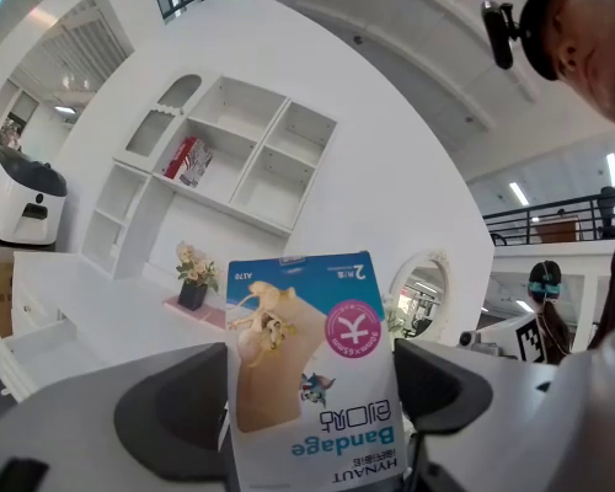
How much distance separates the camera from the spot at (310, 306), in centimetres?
About 10.1 centimetres.

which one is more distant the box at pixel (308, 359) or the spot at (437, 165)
That's the spot at (437, 165).

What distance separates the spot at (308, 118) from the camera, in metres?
Roughly 0.896 metres from the viewpoint.

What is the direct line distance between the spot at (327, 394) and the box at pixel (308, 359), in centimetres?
It's about 2.1 centimetres.

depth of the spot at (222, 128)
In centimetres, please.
The depth is 74.5 centimetres.

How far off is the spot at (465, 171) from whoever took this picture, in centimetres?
It's 390.6 centimetres away.

